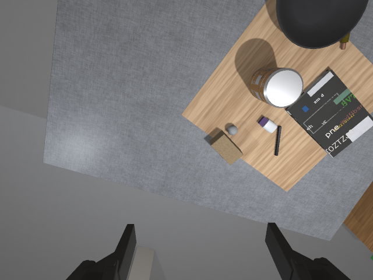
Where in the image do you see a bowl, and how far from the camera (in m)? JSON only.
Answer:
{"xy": [318, 20], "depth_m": 0.447}

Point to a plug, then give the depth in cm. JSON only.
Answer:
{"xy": [267, 125], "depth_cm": 51.4}

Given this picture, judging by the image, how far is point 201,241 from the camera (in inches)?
69.42

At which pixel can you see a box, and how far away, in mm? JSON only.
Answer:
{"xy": [226, 147], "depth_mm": 514}

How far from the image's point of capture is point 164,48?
472 millimetres

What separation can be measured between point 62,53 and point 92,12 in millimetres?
114

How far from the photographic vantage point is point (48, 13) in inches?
47.21

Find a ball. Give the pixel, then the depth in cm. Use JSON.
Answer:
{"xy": [232, 130], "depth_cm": 51.0}

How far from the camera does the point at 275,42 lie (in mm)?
465

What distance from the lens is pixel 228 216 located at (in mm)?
1673

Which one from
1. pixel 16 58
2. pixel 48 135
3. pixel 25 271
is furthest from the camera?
pixel 25 271

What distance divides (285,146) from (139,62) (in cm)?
42.0

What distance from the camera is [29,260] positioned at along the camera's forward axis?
1851mm

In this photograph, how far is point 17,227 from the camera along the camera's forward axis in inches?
68.03

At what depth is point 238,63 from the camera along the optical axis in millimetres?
481

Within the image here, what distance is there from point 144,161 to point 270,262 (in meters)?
1.831

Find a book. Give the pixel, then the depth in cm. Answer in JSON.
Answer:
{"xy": [330, 114], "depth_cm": 50.3}

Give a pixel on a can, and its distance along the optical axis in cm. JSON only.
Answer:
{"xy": [276, 86], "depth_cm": 39.0}

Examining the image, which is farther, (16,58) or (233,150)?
(16,58)

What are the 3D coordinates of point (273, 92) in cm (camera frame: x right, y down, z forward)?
(16.2, -8.9, 39.4)

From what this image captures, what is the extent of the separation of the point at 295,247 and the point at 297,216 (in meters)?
1.459

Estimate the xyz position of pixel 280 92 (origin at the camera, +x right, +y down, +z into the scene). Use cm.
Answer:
(17.6, -8.9, 39.4)

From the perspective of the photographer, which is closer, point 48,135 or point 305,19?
point 305,19
